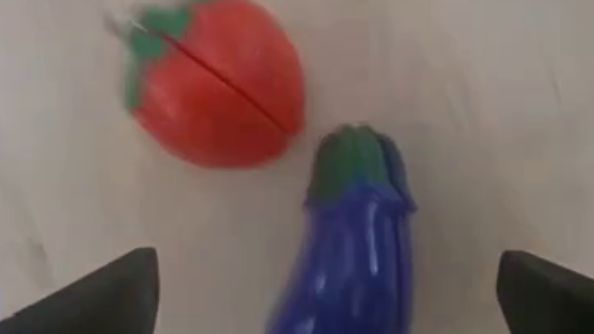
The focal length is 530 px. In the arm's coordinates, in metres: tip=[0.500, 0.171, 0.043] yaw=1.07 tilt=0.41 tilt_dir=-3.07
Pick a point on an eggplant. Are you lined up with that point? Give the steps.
Eggplant: at (340, 323)
Where the gripper would land: (347, 268)
Offset right in the picture ≈ -0.001 m
Offset up in the picture ≈ -0.012 m
Picture right, in the arm's axes = (cos(yaw), sin(yaw)) = (cos(1.07), sin(1.07)) = (0.480, 0.877)
Picture up, in the arm's axes = (-sin(yaw), cos(yaw)) = (-0.877, 0.480)
Move = offset right * picture right + offset up * picture up = -0.001 * (0.480, 0.877) + (-0.012) * (-0.877, 0.480) = (0.010, -0.007) m
New position = tip + move = (0.500, 0.171) + (0.010, -0.007) = (0.510, 0.164) m
Length of the move = sqrt(0.010^2 + (-0.007)^2) = 0.012 m
Lined up (within 0.02 m)? 0.012 < 0.02, so yes
